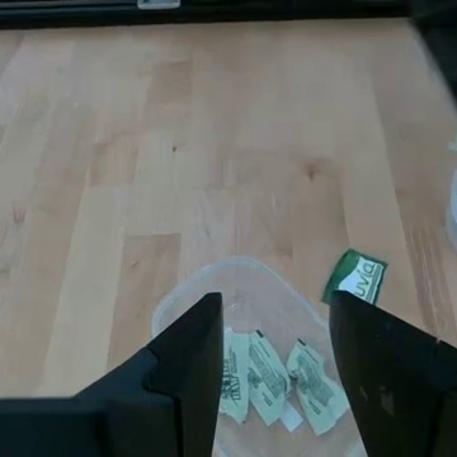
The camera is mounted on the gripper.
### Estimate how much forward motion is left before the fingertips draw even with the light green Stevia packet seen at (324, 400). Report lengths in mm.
approx. 129 millimeters

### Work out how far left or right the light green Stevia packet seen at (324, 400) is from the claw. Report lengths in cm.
right 5.0 centimeters

